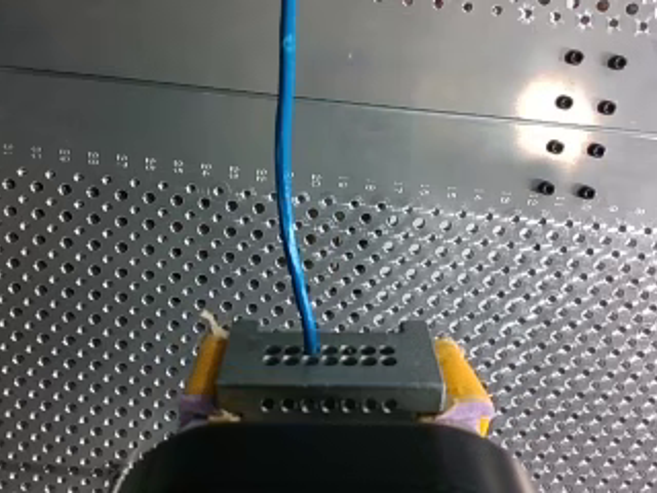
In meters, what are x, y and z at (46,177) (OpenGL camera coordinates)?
(-0.202, 0.049, -0.445)

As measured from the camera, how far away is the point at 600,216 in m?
0.460

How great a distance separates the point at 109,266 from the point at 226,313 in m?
0.094

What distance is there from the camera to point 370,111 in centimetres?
43.6

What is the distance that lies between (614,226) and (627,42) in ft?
0.424

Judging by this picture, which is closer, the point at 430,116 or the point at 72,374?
the point at 430,116

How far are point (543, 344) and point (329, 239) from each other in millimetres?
190

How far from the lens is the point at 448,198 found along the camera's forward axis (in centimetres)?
45.4

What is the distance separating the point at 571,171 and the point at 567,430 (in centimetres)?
21.6

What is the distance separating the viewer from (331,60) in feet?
1.397

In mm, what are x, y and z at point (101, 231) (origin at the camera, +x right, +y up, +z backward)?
(-168, 11, -457)

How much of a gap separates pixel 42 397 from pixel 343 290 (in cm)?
25.8

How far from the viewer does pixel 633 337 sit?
1.603ft

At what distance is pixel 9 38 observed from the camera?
41.8 centimetres

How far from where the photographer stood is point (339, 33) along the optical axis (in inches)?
16.58

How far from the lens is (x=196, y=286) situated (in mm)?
469

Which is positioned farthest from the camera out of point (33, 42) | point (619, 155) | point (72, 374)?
point (72, 374)

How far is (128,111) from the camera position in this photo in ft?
1.421

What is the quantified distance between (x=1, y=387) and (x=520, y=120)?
44.8 cm

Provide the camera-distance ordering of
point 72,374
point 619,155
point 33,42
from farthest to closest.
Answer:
1. point 72,374
2. point 619,155
3. point 33,42

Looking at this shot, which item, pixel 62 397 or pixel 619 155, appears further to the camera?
pixel 62 397

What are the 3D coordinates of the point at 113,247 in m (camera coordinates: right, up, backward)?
(-0.160, -0.001, -0.460)

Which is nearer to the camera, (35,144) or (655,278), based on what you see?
(35,144)
